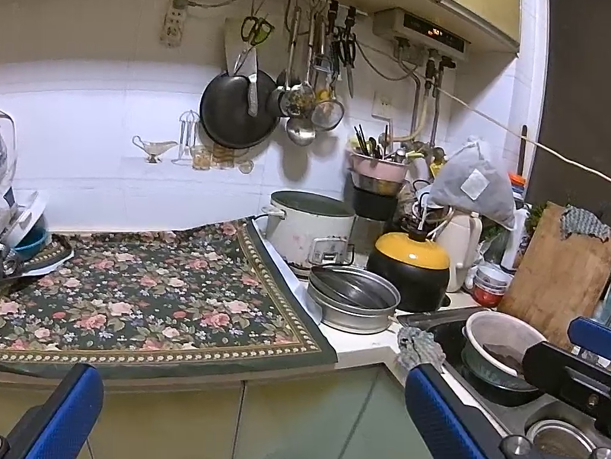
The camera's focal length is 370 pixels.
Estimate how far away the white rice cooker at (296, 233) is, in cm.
97.8
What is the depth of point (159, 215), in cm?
102.4
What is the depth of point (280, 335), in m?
0.711
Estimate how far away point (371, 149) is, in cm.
95.7
